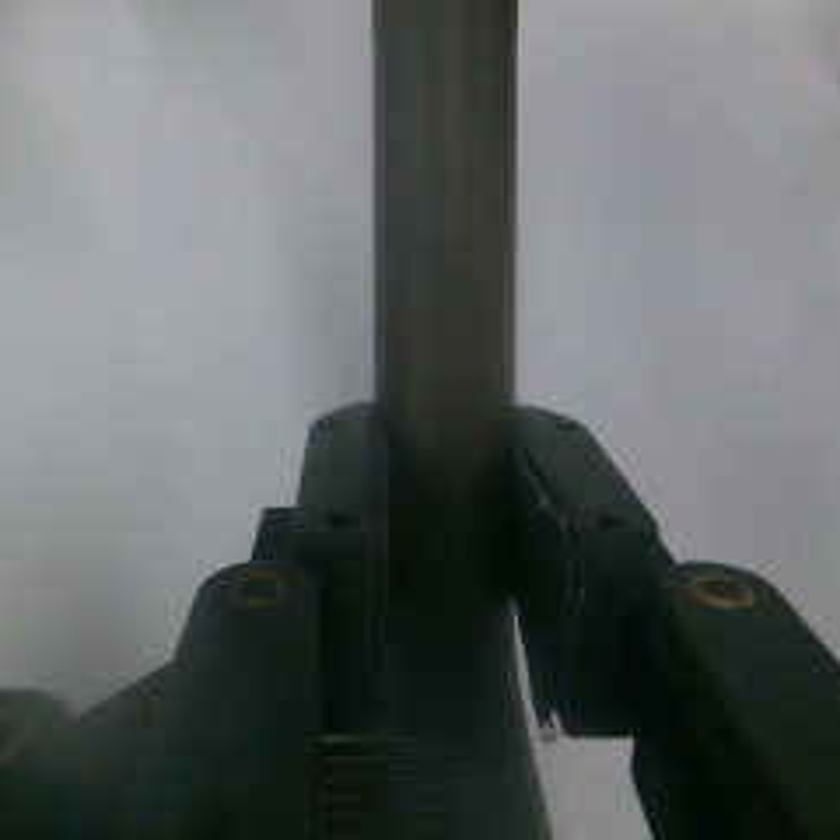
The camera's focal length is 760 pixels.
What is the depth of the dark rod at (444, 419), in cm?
8.2
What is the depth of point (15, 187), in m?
0.239
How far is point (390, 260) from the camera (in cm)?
8.2
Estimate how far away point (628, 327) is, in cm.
19.4
